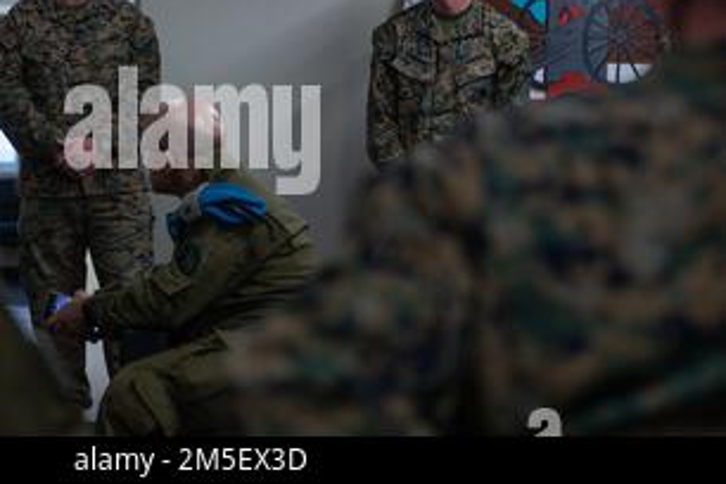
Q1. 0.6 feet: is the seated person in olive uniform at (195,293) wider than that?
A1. yes

